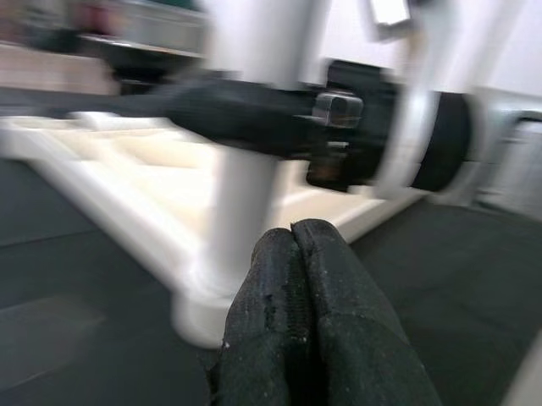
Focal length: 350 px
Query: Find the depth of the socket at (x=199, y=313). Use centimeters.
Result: 19.6 centimeters
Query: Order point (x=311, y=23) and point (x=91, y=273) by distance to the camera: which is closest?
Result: point (x=311, y=23)
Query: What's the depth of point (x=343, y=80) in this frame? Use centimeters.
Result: 14.0 centimeters
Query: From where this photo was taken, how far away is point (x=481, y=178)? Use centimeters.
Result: 14.9 centimeters
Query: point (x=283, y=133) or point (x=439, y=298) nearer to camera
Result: point (x=283, y=133)
